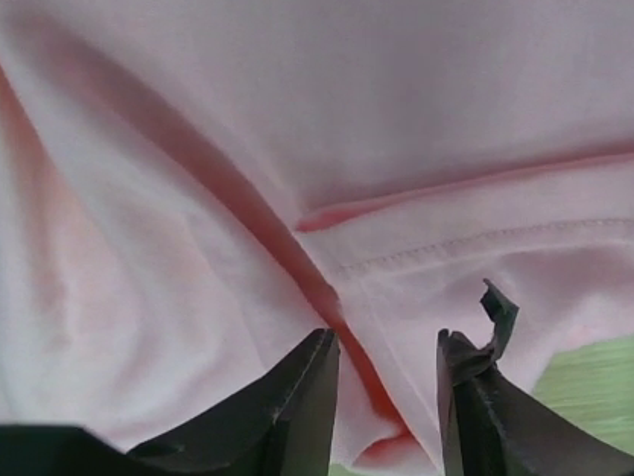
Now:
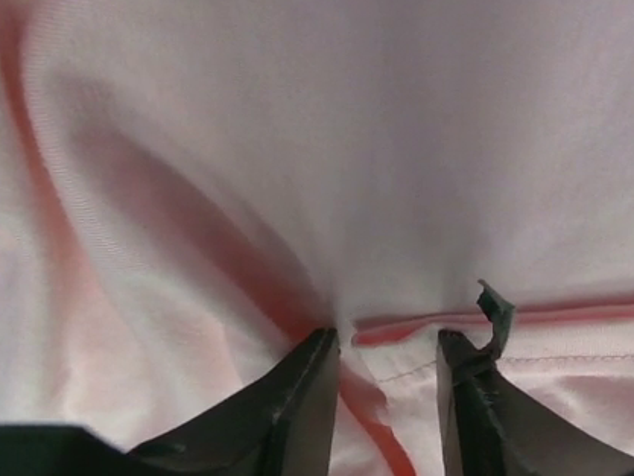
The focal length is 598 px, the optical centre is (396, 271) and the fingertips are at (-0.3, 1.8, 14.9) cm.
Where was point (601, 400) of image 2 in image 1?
[533, 275]
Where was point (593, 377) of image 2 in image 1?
[525, 253]
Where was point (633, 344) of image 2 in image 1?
[555, 210]
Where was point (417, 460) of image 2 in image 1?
[375, 354]
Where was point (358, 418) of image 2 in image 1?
[315, 308]
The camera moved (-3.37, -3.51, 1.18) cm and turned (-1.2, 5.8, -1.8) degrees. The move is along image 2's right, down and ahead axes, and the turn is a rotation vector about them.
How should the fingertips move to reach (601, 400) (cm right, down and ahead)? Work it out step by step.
In image 1: (533, 275)
Lens distortion: small
Without the rotation = (533, 275) rotated by (1.2, -5.8, 1.8) degrees = (471, 266)
Parallax in y = 266 - 400 = -134 px
Pixels from centre = 266 - 271 = -5 px
Depth = (focal length · move down - pixels from centre · move ahead) / parallax = (598 · (-3.51) - (-5) · 1.18) / (-134) = (-2098.98 - (-5.9)) / (-134) = -2093.08 / (-134) = 15.6 cm
Right of the camera = (x - centre x) · depth / focal length = (601 - 396) · 15.6 / 598 = 5.3 cm
Down from the camera = (y - centre y) · depth / focal length = (400 - 271) · 15.6 / 598 = 3.4 cm
Offset = (right, down, depth) - fingertips = (5.3, 3.4, 15.6) - (-0.3, 1.8, 14.9) = (5.6, 1.6, 0.7) cm
If I closed now, would that point be between the fingertips? no
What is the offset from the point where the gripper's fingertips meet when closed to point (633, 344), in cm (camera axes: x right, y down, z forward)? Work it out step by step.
In image 1: (555, 210)
Lens distortion: small
Without the rotation = (555, 210) rotated by (1.2, -5.8, 1.8) degrees = (494, 203)
Parallax in y = 203 - 344 = -141 px
Pixels from centre = 203 - 271 = -68 px
Depth = (focal length · move down - pixels from centre · move ahead) / parallax = (598 · (-3.51) - (-68) · 1.18) / (-141) = (-2098.98 - (-80.24)) / (-141) = -2018.74 / (-141) = 14.3 cm
Right of the camera = (x - centre x) · depth / focal length = (633 - 396) · 14.3 / 598 = 5.7 cm
Down from the camera = (y - centre y) · depth / focal length = (344 - 271) · 14.3 / 598 = 1.7 cm
Offset = (right, down, depth) - fingertips = (5.7, 1.7, 14.3) - (-0.3, 1.8, 14.9) = (6.0, -0.1, -0.6) cm
If I closed now, would that point be between the fingertips? no
